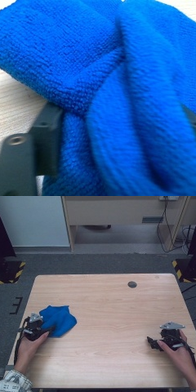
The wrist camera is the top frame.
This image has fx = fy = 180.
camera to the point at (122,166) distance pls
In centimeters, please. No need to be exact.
About 6 cm.

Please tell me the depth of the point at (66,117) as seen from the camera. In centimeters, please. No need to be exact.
About 8 cm.

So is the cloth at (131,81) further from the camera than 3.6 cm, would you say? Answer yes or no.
Yes.

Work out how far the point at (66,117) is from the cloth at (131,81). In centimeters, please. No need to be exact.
About 3 cm.

